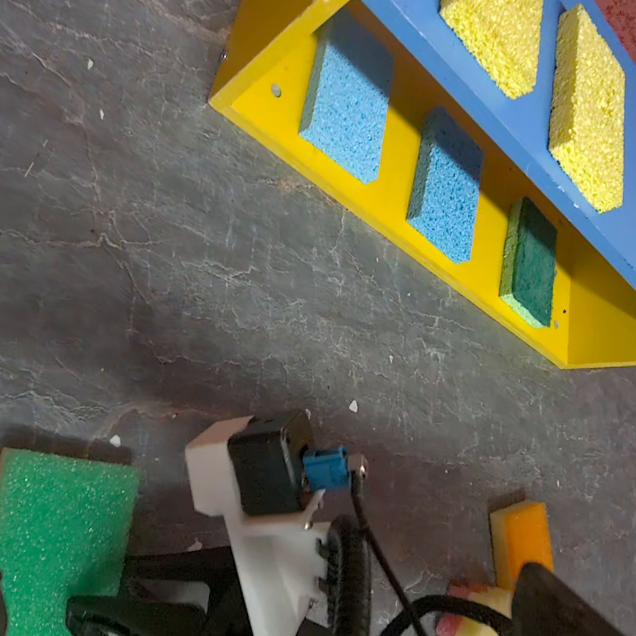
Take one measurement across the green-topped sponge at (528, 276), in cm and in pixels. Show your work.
Physical size ≈ 12.2 cm
Edge pixels: (524, 319), (535, 205)
Apparent size = √((535 - 524)² + (319 - 205)²) = 115 px
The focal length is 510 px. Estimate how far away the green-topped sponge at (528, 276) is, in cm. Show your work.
Depth = focal length · physical size / apparent size = 510 · 12.2 / 115 = 54.1 cm
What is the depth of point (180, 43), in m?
0.353
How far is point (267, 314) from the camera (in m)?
0.365
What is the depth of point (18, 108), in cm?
28.4
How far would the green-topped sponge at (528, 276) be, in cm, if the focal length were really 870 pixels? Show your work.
Depth = focal length · physical size / apparent size = 870 · 12.2 / 115 = 92.3 cm
